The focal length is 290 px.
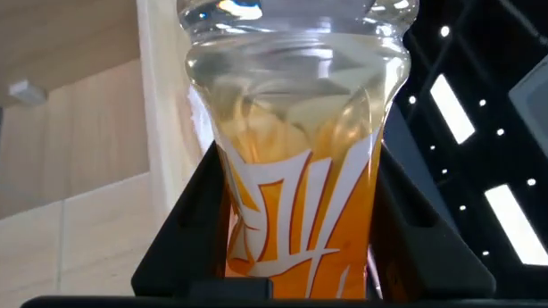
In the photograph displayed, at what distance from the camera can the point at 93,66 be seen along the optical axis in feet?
3.725

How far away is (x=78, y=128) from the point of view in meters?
1.211

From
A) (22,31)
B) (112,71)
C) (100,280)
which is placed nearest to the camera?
(100,280)

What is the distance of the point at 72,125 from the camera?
4.028ft

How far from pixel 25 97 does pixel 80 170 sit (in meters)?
0.387

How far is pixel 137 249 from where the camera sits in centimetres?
33.6

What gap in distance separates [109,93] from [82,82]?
0.103m

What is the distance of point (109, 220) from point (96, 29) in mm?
932

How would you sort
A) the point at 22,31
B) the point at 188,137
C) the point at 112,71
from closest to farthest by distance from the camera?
the point at 188,137 → the point at 22,31 → the point at 112,71

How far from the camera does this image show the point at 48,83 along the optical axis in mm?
1136

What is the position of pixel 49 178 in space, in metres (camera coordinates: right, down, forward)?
(-0.893, 0.099, 1.146)

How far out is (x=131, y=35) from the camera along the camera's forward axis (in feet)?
3.492

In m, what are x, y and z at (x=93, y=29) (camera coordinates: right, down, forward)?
(-0.634, -0.438, 1.006)

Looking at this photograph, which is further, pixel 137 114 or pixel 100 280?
pixel 137 114

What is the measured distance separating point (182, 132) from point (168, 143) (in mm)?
56

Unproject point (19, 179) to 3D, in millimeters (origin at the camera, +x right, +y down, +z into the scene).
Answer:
(-1038, 105, 1173)

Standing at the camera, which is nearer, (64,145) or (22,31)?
(22,31)

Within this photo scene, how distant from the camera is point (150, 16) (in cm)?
46.8

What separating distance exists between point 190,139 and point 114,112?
2.932ft

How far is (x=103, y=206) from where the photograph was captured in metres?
0.372

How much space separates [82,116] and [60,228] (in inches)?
40.93

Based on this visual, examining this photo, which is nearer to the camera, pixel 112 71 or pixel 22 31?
pixel 22 31

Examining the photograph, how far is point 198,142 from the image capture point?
1.620ft
